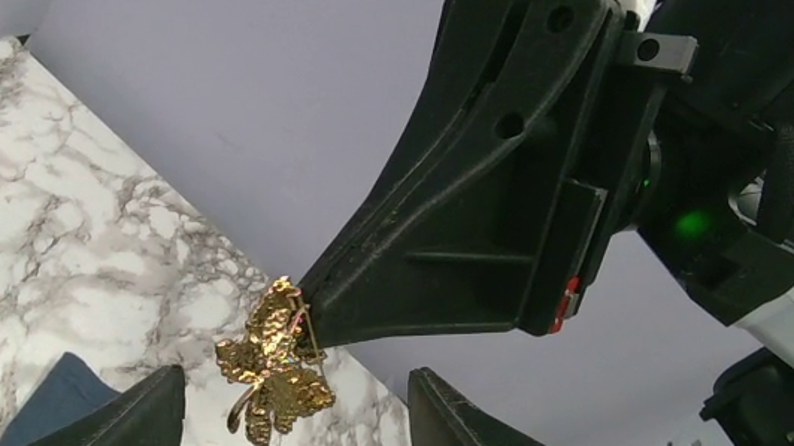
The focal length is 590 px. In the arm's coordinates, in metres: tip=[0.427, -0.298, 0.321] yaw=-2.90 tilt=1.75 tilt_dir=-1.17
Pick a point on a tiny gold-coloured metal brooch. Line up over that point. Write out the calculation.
Tiny gold-coloured metal brooch: at (281, 366)
Where the gripper would land: (295, 380)
Gap right in the image ~ -0.007 m
Gap up in the image ~ -0.001 m
Image right, in the arm's axes = (cos(yaw), sin(yaw)) = (cos(-2.90), sin(-2.90)) = (-0.971, -0.239)
Image up, in the arm's axes = (-sin(yaw), cos(yaw)) = (0.239, -0.971)
Move = gap right * image right + gap up * image up = -0.007 * (-0.971, -0.239) + (-0.001) * (0.239, -0.971) = (0.007, 0.003) m
Target = tip + move = (0.427, -0.298) + (0.007, 0.003) = (0.434, -0.295) m
Length of the move = sqrt(0.007**2 + 0.003**2) = 0.008 m
Lined up already (within 0.02 m)? 0.008 < 0.02, so yes
